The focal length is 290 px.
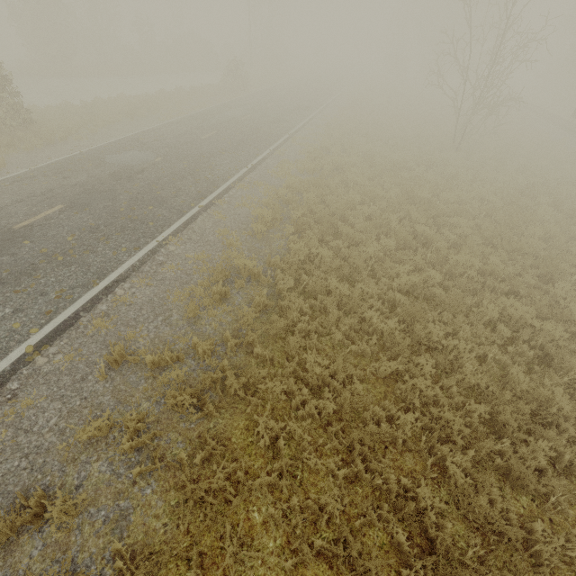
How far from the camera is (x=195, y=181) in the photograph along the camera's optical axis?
11414 mm

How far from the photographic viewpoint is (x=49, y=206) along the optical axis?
9.01 metres

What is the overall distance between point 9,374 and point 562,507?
908cm

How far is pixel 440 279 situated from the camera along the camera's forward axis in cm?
817

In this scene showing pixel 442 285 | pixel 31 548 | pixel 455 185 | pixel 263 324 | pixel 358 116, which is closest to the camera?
pixel 31 548

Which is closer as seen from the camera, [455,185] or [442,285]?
[442,285]

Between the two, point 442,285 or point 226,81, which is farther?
point 226,81

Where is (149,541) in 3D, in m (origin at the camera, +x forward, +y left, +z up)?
(3.71, 1.78, -3.27)

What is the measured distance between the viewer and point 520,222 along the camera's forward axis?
10.5 meters

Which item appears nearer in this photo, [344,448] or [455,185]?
[344,448]

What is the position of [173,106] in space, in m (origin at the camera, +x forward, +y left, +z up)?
(21.41, 8.53, 13.48)

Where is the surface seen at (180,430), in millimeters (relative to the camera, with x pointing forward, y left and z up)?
(4770, 1781, -2362)

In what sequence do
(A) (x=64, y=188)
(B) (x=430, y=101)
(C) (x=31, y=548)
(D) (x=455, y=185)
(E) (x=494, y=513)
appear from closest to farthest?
1. (C) (x=31, y=548)
2. (E) (x=494, y=513)
3. (A) (x=64, y=188)
4. (D) (x=455, y=185)
5. (B) (x=430, y=101)

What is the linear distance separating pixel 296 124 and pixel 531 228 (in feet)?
50.0

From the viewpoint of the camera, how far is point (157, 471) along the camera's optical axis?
4324 millimetres

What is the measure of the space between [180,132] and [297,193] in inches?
347

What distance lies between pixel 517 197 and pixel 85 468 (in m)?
16.6

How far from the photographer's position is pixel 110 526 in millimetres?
3807

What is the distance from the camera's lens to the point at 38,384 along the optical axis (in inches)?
201

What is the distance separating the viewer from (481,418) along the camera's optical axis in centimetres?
551

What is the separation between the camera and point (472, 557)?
3.99m

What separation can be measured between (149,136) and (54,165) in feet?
16.8
